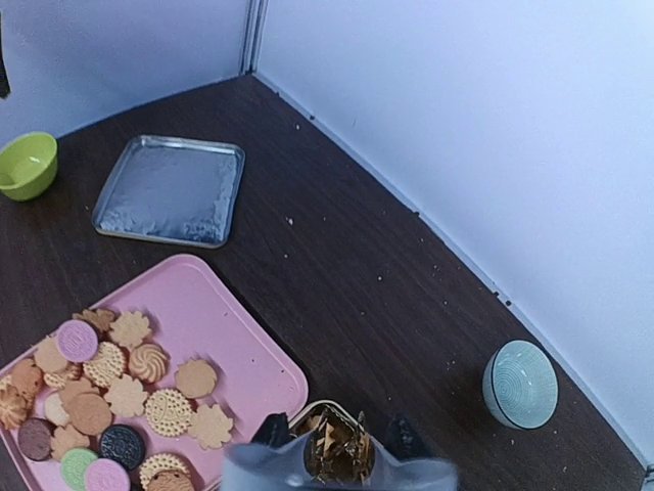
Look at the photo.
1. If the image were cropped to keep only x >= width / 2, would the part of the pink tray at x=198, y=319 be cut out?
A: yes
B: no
A: yes
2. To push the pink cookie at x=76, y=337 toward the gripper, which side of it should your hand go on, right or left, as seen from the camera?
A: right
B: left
B: left
